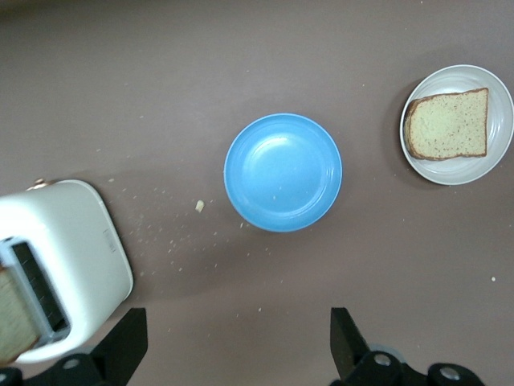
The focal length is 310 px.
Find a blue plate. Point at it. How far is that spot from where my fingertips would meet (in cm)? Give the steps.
Where the fingertips would meet: at (240, 314), depth ≈ 16.4 cm
Blue plate: at (283, 162), depth ≈ 53.4 cm
Forward = object depth - fingertip depth = 53.4 - 16.4 = 37.0 cm
Right of the fingertips ≈ 5.1 cm
Down from the fingertips ≈ -12.0 cm
Total distance = sqrt(forward^2 + right^2 + down^2) = sqrt(37.0^2 + 5.1^2 + (-12.0)^2) = 39.2 cm
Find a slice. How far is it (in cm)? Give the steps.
Pixel: (445, 126)
Opposite edges: (404, 128), (486, 122)
Apparent size = sqrt((486 - 404)^2 + (128 - 122)^2) = 82 px
Actual size ≈ 14.0 cm
Distance from the camera = focal length * actual size / apparent size = 310 * 14.0 / 82 = 52.9 cm
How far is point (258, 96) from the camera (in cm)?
52.3
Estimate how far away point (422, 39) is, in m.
0.52
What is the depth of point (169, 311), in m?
0.58
